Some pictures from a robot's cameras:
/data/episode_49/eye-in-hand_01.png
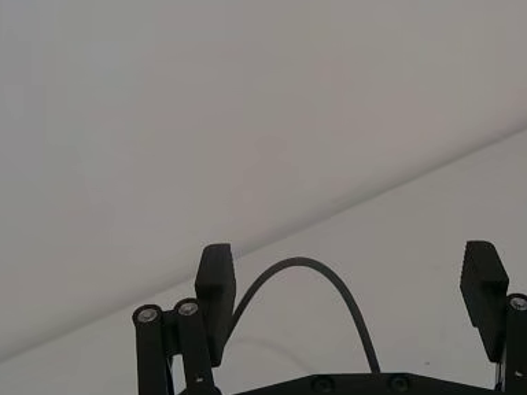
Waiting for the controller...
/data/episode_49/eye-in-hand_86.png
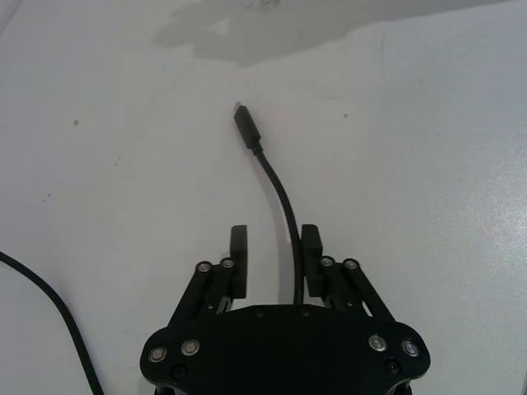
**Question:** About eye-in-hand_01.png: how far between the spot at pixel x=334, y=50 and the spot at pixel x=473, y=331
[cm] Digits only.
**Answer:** 23.0

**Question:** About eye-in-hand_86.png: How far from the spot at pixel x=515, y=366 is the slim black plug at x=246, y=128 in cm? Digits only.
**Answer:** 17.9

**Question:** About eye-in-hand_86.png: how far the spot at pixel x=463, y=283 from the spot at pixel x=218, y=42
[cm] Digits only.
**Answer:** 23.2

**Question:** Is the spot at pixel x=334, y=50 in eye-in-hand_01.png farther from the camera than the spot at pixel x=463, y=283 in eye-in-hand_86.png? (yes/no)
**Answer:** Yes.

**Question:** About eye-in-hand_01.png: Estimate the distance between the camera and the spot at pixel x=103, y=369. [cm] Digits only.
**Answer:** 39.6

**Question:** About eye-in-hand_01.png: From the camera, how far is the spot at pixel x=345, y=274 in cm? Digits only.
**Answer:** 40.4

